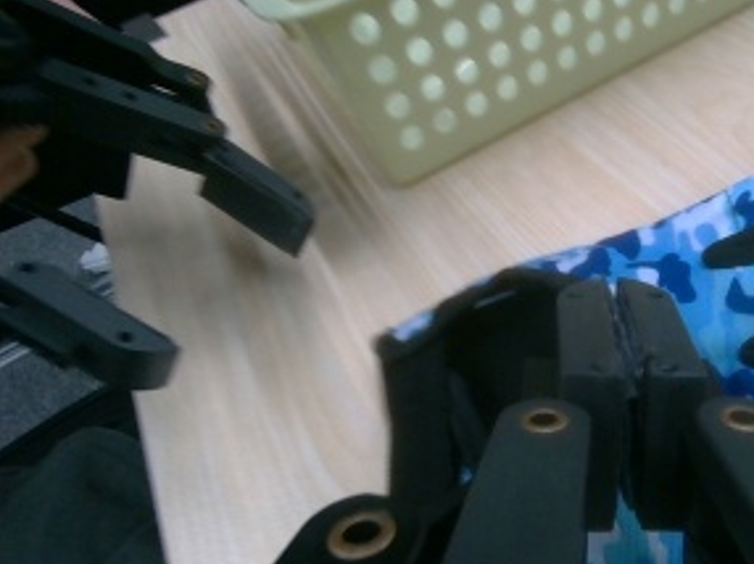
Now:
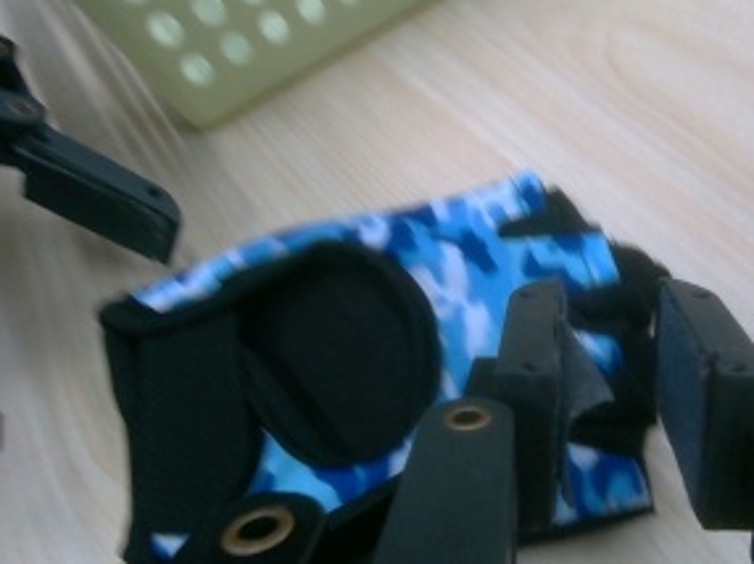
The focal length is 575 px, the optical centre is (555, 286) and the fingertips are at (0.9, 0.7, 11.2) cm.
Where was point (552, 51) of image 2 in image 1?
[719, 137]
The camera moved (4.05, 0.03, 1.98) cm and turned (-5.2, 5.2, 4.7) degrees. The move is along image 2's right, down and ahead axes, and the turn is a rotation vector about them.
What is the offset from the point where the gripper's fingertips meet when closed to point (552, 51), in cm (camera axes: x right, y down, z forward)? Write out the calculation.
Match in image 1: (719, 137)
Lens distortion: small
With the camera's turn undone = (719, 137) rotated by (5.2, -5.2, -4.7) degrees = (653, 73)
Shift in x = 653 - 552 = 101 px
Pixels from centre = 653 - 555 = 98 px
Depth = (focal length * move right - pixels from centre * move ahead) / shift = (575 * 4.05 - 98 * 1.98) / 101 = (2328.75 - 194.04) / 101 = 2134.71 / 101 = 21.1 cm
Right of the camera = (x - centre x) * depth / focal length = (552 - 555) * 21.1 / 575 = -0.1 cm
Down from the camera = (y - centre y) * depth / focal length = (51 - 286) * 21.1 / 575 = -8.6 cm
From the fingertips = (right, down, depth) - fingertips = (-0.1, -8.6, 21.1) - (0.9, 0.7, 11.2) = (-1.0, -9.3, 9.9) cm
Between the fingers? no
